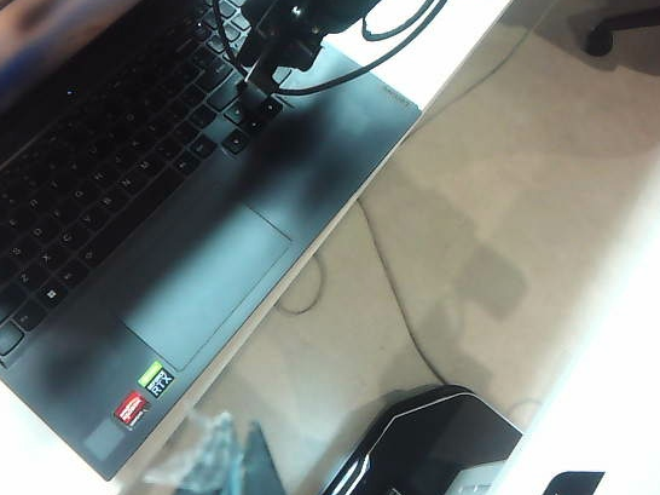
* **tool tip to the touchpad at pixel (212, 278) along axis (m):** 0.256
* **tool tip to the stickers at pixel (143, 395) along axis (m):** 0.193
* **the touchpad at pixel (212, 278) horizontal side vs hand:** left
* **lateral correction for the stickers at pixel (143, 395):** left
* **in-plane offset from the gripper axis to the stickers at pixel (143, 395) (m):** left: 0.089, down: 0.194
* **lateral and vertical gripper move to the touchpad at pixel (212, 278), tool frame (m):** left: 0.049, down: 0.146
